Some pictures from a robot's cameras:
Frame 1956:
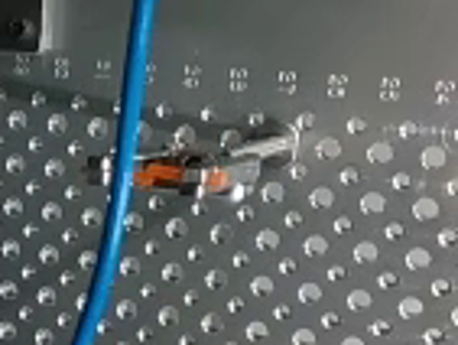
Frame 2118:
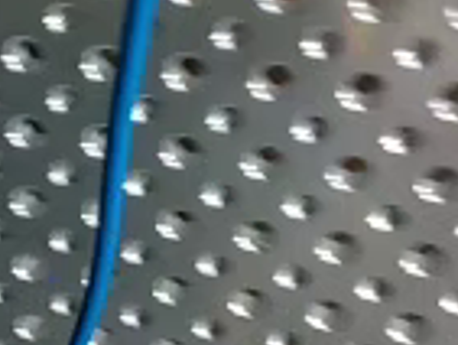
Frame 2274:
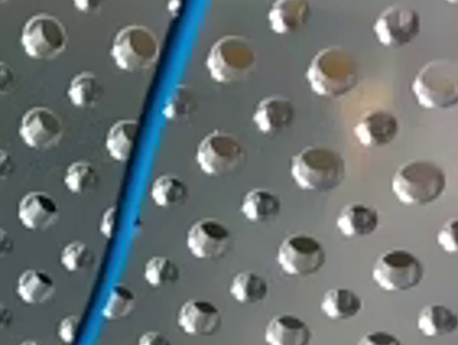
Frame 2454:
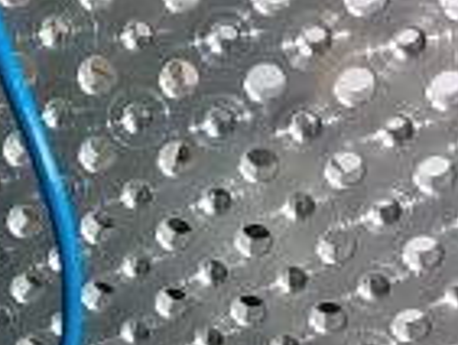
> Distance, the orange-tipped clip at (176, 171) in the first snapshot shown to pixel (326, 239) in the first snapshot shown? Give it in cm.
About 16.8 cm.
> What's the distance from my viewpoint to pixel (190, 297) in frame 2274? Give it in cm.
22.5 cm or so.
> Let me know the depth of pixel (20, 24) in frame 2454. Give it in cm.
23.7 cm from the camera.
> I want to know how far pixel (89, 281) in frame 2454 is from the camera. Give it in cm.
I'd estimate 25.9 cm.
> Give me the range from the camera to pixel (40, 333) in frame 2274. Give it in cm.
Approximately 23.5 cm.
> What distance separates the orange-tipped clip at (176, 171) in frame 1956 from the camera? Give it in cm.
Approximately 25.7 cm.
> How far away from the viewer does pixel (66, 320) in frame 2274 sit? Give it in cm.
23.3 cm or so.
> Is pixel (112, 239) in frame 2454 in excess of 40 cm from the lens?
no
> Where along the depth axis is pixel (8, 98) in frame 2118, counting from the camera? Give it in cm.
24.4 cm or so.
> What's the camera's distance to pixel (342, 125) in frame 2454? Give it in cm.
Close to 23.9 cm.
